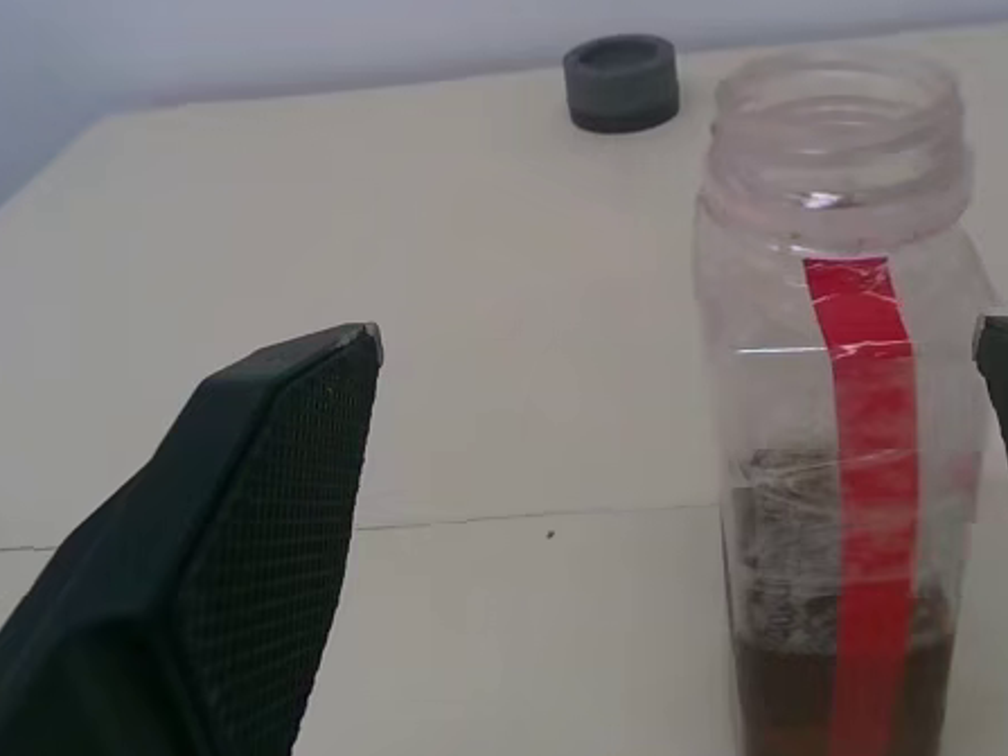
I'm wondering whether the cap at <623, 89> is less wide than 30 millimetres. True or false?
false
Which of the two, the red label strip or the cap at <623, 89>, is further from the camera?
The cap is the more distant one.
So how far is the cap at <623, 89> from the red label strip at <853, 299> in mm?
359 millimetres
